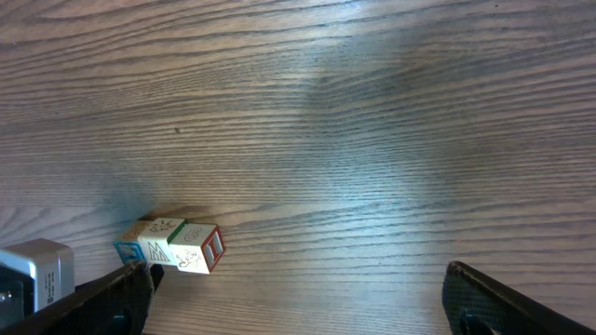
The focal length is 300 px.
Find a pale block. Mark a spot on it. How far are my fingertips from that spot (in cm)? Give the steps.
Where the fingertips would meet: at (294, 277), depth: about 9.5 cm
Pale block: at (160, 232), depth: about 25.4 cm
Forward = object depth - fingertip depth = 25.4 - 9.5 = 15.9 cm
Right of the fingertips: about -11.3 cm
Down from the fingertips: about 2.1 cm
Straight-line distance = sqrt(forward^2 + right^2 + down^2) = sqrt(15.9^2 + (-11.3)^2 + 2.1^2) = 19.6 cm
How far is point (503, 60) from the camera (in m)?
0.155
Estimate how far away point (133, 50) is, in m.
0.208
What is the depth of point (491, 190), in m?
0.188
